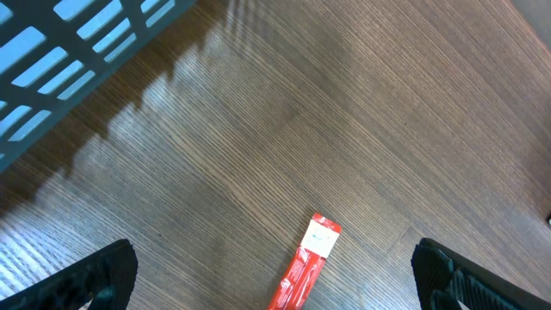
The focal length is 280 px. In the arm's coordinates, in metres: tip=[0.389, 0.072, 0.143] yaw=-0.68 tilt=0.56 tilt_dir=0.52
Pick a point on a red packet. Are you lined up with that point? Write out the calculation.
Red packet: at (322, 233)
Going straight down, the gripper lands at: (235, 204)
Gap right in the picture: about 0.080 m
Gap up in the picture: about -0.028 m
Picture right, in the arm's axes = (cos(yaw), sin(yaw)) = (cos(-0.68), sin(-0.68)) = (0.778, -0.629)
Picture up, in the arm's axes = (-sin(yaw), cos(yaw)) = (0.629, 0.778)
Move = gap right * picture right + gap up * picture up = 0.080 * (0.778, -0.629) + (-0.028) * (0.629, 0.778) = (0.045, -0.072) m
Goal = tip + move = (0.389, 0.072) + (0.045, -0.072) = (0.434, 0.000) m
Length of the move = sqrt(0.045^2 + (-0.072)^2) = 0.085 m
Lined up (within 0.02 m)? 0.085 >= 0.02, so no
